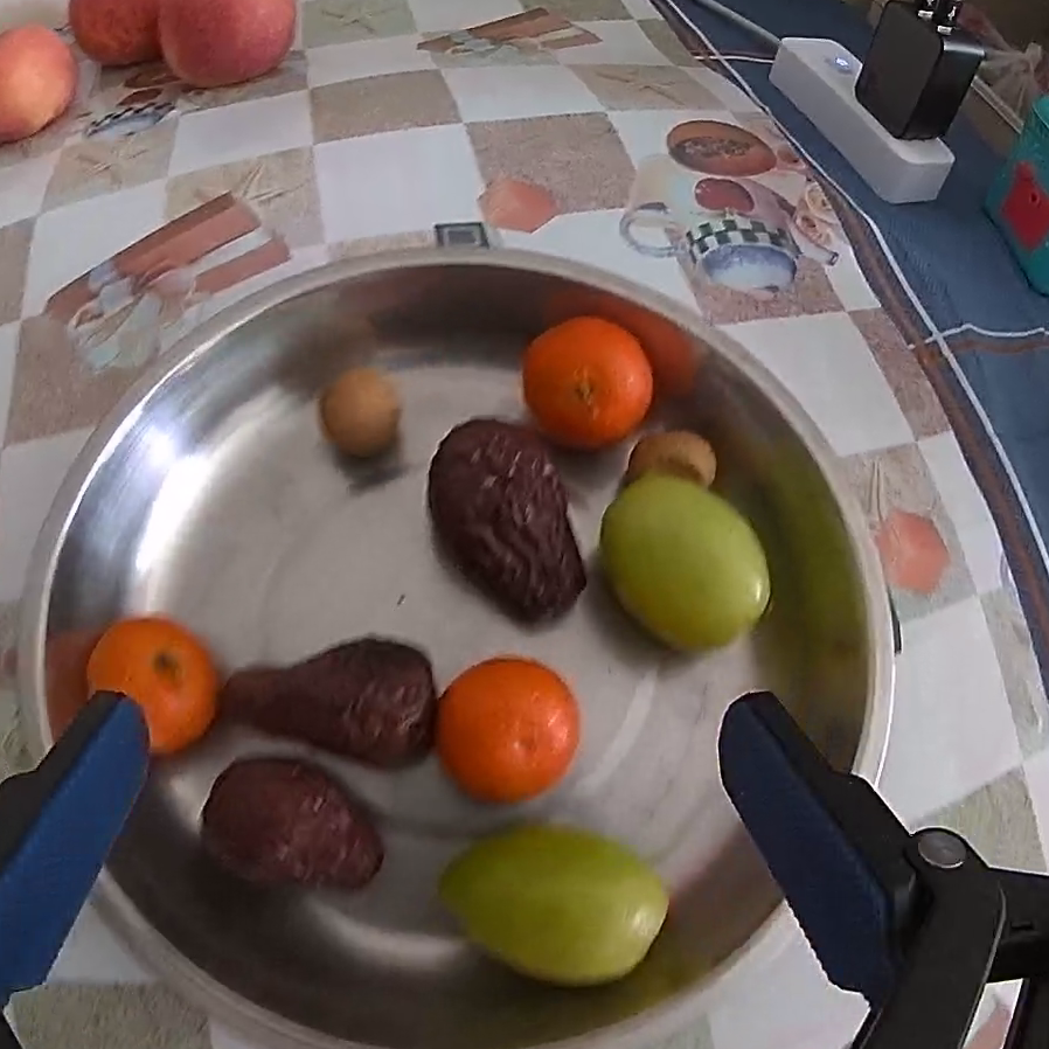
(1) Suppose a depth-based mist overlay is applied to the picture. Which of the white power strip or the orange at (506, 715) would be hidden more by the mist? Format: JSON
Solution: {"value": "the white power strip"}
(2) To centre the white power strip, which direction would be counterproductive to pan, left or right? Format: JSON
Solution: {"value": "left"}
(3) Discarding the one that sits higher in the picture, which of the white power strip or the orange at (506, 715) is kept? Format: JSON
Solution: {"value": "the orange"}
(4) Suppose someone mistakenly exchanged the positions of the white power strip and the orange at (506, 715). Would the white power strip end up on the left or right of the orange at (506, 715) from this camera's view? Format: JSON
Solution: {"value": "left"}
(5) With one ping from a sonar on the camera, would it pick up the echo off the orange at (506, 715) after the one off the white power strip? Format: JSON
Solution: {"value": "no"}
(6) To hold on to the part of the metal bowl at (214, 509) with a single half-width crop, which side should I cut away, left or right? Format: JSON
Solution: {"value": "right"}
